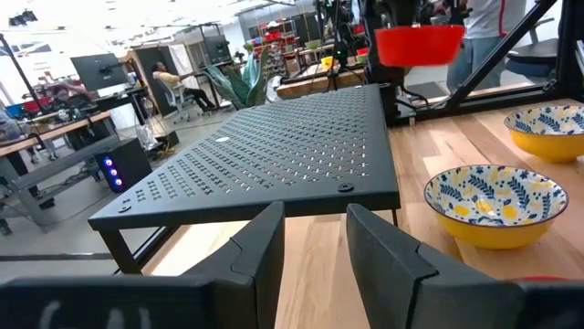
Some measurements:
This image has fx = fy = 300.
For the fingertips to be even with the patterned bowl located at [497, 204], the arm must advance twenty-one centimetres.
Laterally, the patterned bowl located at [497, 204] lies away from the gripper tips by twenty-two centimetres right.
